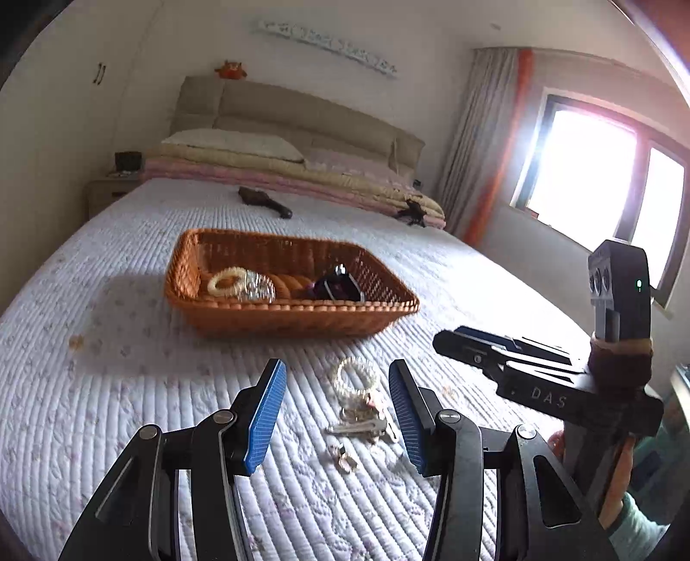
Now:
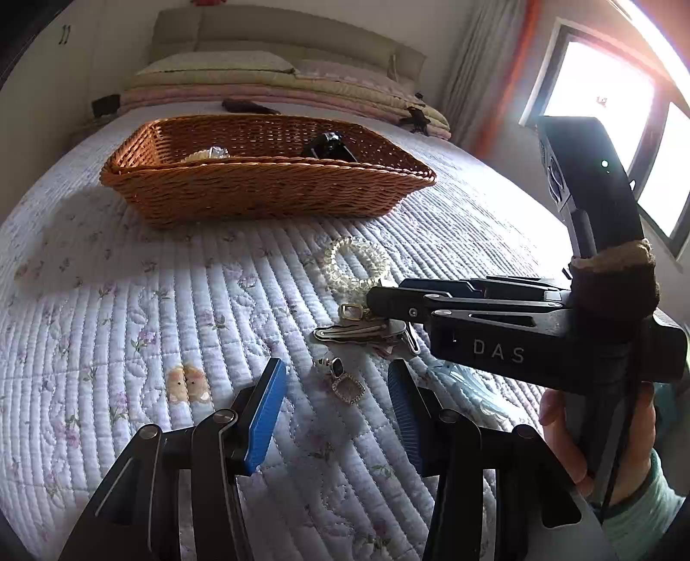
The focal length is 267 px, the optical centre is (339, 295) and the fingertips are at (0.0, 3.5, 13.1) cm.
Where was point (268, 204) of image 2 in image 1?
[291, 329]
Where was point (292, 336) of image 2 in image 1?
[312, 430]
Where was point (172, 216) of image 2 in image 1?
[218, 330]
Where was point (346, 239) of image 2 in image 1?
[349, 359]
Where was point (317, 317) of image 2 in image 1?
[328, 418]
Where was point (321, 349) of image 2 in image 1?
[331, 439]
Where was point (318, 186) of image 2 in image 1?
[330, 320]
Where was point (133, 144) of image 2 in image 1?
[182, 258]
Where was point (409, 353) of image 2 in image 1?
[390, 441]
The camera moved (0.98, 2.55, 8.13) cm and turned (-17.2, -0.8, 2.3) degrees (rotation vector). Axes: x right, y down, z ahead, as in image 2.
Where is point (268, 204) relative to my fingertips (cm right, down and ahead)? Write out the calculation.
Match in image 1: (291, 329)
Lens distortion: too large to triangulate
Estimated depth ≈ 19.7 cm
Right of the camera ≈ -5.5 cm
Down from the camera ≈ -7.1 cm
Offset = (right, down, depth) − fingertips = (-5.5, -7.1, 19.7) − (0.0, 3.5, 13.1) = (-5.5, -10.6, 6.6) cm
Would the fingertips close on that exact spot? no
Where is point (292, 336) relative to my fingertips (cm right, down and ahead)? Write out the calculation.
Match in image 1: (312, 430)
Lens distortion: small
Corrected for the turn = (312, 430) rotated by (17.2, 0.8, -2.3) degrees = (322, 341)
Shift in x = 322 − 292 = 30 px
Pixels from centre = 322 − 339 = -17 px
Depth = (focal length × move right − pixels from centre × move ahead) ÷ shift = (267 × 0.98 − (-17) × 8.13) ÷ 30 = (261.66 − (-138.21)) ÷ 30 = 399.87 ÷ 30 = 13.3 cm
Right of the camera = (x − centre x) × depth ÷ focal length = (292 − 339) × 13.3 ÷ 267 = -2.3 cm
Down from the camera = (y − centre y) × depth ÷ focal length = (336 − 295) × 13.3 ÷ 267 = 2.0 cm
Offset = (right, down, depth) − fingertips = (-2.3, 2.0, 13.3) − (0.0, 3.5, 13.1) = (-2.3, -1.5, 0.2) cm
Would the fingertips close on that exact spot? maybe
